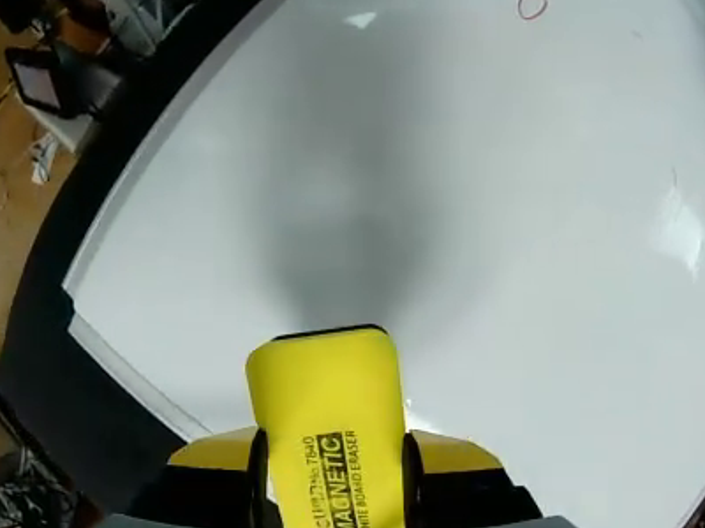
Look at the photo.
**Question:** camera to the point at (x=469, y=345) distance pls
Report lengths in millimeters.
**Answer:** From where the picture was taken, the point at (x=469, y=345) is about 197 mm away.

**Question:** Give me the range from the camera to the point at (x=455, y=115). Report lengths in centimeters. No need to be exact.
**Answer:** The point at (x=455, y=115) sits 20 cm from the camera.

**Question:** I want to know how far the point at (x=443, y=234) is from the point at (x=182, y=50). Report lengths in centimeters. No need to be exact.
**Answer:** In the real scene, the point at (x=443, y=234) and the point at (x=182, y=50) are separated by 22 cm, point to point.

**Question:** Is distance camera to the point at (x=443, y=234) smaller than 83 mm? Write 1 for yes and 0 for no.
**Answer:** 0

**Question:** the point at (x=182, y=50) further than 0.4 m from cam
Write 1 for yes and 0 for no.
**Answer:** 0

